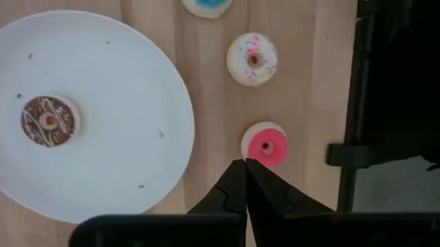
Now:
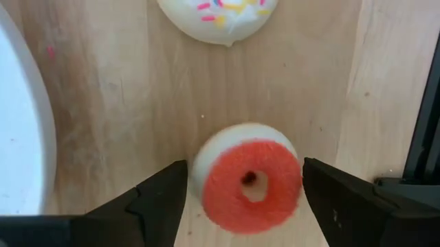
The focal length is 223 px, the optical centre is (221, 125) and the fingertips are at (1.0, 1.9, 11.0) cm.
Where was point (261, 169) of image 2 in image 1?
[270, 141]
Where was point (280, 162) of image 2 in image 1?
[278, 138]
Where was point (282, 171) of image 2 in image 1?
[279, 142]
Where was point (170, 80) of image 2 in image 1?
[232, 103]
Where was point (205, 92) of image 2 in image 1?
[247, 107]
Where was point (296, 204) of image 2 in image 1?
[285, 156]
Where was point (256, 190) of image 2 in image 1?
[268, 150]
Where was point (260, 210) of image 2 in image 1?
[270, 158]
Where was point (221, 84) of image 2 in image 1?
[253, 103]
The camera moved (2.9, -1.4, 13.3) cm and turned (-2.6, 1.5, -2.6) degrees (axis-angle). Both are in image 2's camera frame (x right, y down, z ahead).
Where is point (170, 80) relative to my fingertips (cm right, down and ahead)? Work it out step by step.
Same point in image 1: (232, 103)
Lens distortion: small
Corrected for the turn = (232, 103) rotated by (2.6, -1.5, 2.6) degrees = (227, 93)
Disparity in x = 227 − 170 = 57 px
Pixels from centre = 227 − 221 = 6 px
Depth = (focal length × move right − pixels from centre × move ahead) ÷ disparity = (223 × 2.9 − 6 × 13.3) ÷ 57 = (646.7 − 79.8) ÷ 57 = 566.9 ÷ 57 = 9.9 cm
Right of the camera = (x − centre x) × depth ÷ focal length = (170 − 221) × 9.9 ÷ 223 = -2.3 cm
Down from the camera = (y − centre y) × depth ÷ focal length = (80 − 125) × 9.9 ÷ 223 = -2.0 cm
From the fingertips = (right, down, depth) − fingertips = (-2.3, -2.0, 9.9) − (1.0, 1.9, 11.0) = (-3.3, -3.9, -1.1) cm
Between the fingers? no
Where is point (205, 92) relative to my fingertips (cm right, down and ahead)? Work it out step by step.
Same point in image 1: (247, 107)
Lens distortion: small
Corrected for the turn = (247, 107) rotated by (2.6, -1.5, 2.6) degrees = (242, 98)
Disparity in x = 242 − 205 = 37 px
Pixels from centre = 242 − 221 = 21 px
Depth = (focal length × move right − pixels from centre × move ahead) ÷ disparity = (223 × 2.9 − 21 × 13.3) ÷ 37 = (646.7 − 279.3) ÷ 37 = 367.4 ÷ 37 = 9.9 cm
Right of the camera = (x − centre x) × depth ÷ focal length = (205 − 221) × 9.9 ÷ 223 = -0.7 cm
Down from the camera = (y − centre y) × depth ÷ focal length = (92 − 125) × 9.9 ÷ 223 = -1.5 cm
From the fingertips = (right, down, depth) − fingertips = (-0.7, -1.5, 9.9) − (1.0, 1.9, 11.0) = (-1.7, -3.4, -1.1) cm
Between the fingers? no
